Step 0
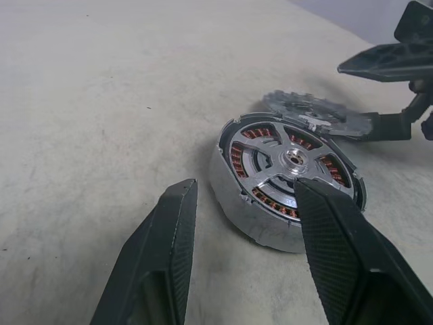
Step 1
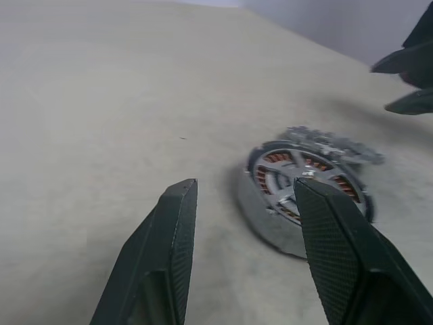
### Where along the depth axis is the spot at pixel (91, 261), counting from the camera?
Approximately 12.0 cm.

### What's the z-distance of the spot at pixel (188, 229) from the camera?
Approximately 8.9 cm.

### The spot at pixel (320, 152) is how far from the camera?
Approximately 20.2 cm.

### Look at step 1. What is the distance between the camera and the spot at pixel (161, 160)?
Approximately 18.7 cm.

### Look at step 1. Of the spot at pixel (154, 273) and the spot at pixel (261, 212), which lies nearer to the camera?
The spot at pixel (154, 273).

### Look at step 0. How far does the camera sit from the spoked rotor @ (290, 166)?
Approximately 14.4 cm.

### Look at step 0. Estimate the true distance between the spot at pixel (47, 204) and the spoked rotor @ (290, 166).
Approximately 12.0 cm.

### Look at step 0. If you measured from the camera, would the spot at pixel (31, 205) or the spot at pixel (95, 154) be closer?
The spot at pixel (31, 205).

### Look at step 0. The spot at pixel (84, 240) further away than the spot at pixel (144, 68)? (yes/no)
No.

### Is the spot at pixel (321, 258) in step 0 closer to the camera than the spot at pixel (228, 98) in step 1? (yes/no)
Yes.

